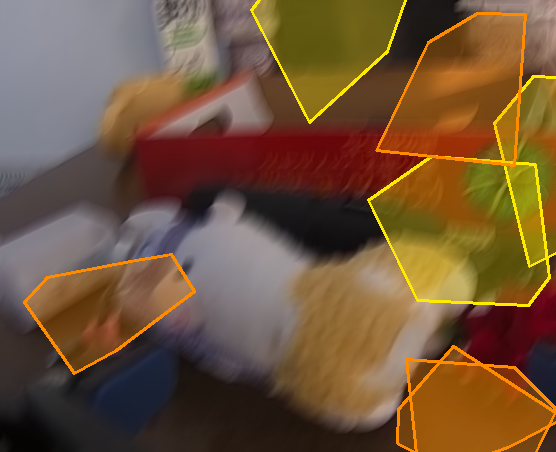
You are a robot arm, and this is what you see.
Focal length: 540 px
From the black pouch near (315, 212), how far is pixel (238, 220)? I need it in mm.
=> 59
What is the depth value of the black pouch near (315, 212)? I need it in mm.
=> 290
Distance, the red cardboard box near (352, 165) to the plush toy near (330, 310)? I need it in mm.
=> 180
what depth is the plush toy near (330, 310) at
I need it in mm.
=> 197
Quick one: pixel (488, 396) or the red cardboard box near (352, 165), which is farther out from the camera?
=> red cardboard box near (352, 165)
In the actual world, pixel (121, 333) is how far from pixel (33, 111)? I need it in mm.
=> 1128
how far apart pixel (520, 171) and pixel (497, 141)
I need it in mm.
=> 26
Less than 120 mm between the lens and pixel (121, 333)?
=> nope
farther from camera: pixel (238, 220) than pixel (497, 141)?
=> nope
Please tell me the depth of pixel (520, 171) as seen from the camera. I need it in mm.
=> 317
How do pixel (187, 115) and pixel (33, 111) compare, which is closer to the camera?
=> pixel (187, 115)
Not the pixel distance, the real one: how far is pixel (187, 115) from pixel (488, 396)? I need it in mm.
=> 370
